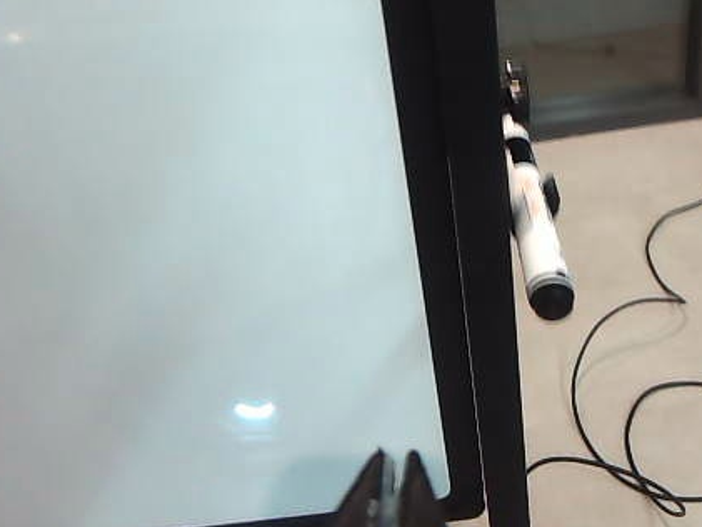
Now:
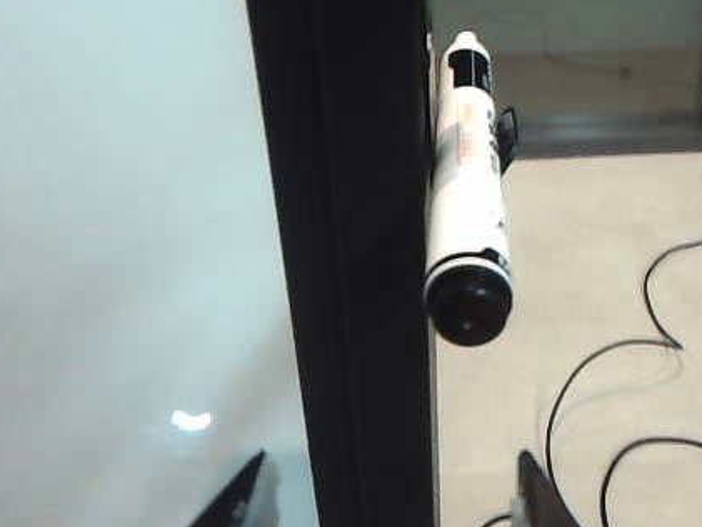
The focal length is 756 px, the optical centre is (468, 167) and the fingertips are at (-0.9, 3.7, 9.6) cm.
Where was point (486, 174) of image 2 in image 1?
[548, 224]
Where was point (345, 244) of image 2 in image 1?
[464, 272]
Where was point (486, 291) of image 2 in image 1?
[562, 292]
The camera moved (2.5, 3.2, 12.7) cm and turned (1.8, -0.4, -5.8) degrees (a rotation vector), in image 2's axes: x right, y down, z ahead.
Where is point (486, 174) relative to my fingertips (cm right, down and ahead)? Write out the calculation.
Match in image 1: (548, 224)
Lens distortion: small
Without the rotation = (548, 224) rotated by (-1.8, 0.4, 5.8) degrees = (546, 256)
Disparity in y = 256 - 174 = 82 px
Pixels from centre = 256 - 167 = 89 px
Depth = (focal length * move down - pixels from centre * move ahead) / disparity = (756 * 3.2 - 89 * 12.7) / 82 = (2419.2 - 1130.3) / 82 = 1288.9 / 82 = 15.7 cm
Right of the camera = (x - centre x) * depth / focal length = (486 - 468) * 15.7 / 756 = 0.4 cm
Down from the camera = (y - centre y) * depth / focal length = (174 - 167) * 15.7 / 756 = 0.1 cm
Offset = (right, down, depth) - fingertips = (0.4, 0.1, 15.7) - (-0.9, 3.7, 9.6) = (1.3, -3.6, 6.1) cm
Between the fingers? no
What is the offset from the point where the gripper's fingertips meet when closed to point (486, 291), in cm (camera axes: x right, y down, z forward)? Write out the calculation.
Match in image 1: (562, 292)
Lens distortion: small
Without the rotation = (562, 292) rotated by (-1.8, 0.4, 5.8) degrees = (554, 326)
Disparity in x = 554 - 486 = 68 px
Pixels from centre = 554 - 468 = 86 px
Depth = (focal length * move right - pixels from centre * move ahead) / disparity = (756 * 2.5 - 86 * 12.7) / 68 = (1890 - 1092.2) / 68 = 797.8 / 68 = 11.7 cm
Right of the camera = (x - centre x) * depth / focal length = (486 - 468) * 11.7 / 756 = 0.3 cm
Down from the camera = (y - centre y) * depth / focal length = (291 - 167) * 11.7 / 756 = 1.9 cm
Offset = (right, down, depth) - fingertips = (0.3, 1.9, 11.7) - (-0.9, 3.7, 9.6) = (1.2, -1.8, 2.1) cm
Between the fingers? no
